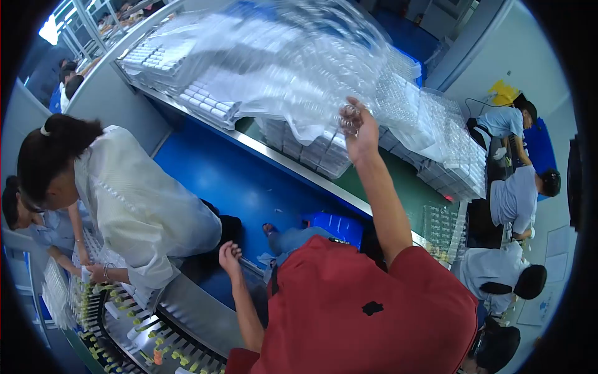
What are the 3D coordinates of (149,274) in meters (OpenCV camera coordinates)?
(-0.355, 0.229, 0.341)

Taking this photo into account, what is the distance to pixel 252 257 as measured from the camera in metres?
1.39

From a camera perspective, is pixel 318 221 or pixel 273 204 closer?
pixel 318 221

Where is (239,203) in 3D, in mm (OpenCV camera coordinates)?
(-407, 158, 1477)

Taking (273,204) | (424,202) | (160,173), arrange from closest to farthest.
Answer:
(160,173)
(424,202)
(273,204)

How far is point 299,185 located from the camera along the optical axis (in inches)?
59.91

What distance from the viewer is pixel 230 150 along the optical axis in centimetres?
145.4

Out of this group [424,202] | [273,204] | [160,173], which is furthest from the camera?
[273,204]

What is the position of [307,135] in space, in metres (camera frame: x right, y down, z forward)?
(0.047, -0.141, 0.544)

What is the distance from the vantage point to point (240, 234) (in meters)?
1.38

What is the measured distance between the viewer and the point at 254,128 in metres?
0.84

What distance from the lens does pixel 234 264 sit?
53.8 centimetres

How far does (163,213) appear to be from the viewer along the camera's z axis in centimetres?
45.7

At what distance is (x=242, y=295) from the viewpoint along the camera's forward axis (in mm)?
484

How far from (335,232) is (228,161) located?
1.00 m

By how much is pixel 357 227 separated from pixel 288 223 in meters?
0.69

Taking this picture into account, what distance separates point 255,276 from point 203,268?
1.769 feet

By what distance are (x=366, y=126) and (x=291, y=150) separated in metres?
0.44

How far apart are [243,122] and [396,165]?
2.615 feet

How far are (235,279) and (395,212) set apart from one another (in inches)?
18.75

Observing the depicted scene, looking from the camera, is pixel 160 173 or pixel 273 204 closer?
pixel 160 173

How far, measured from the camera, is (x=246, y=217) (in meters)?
1.45
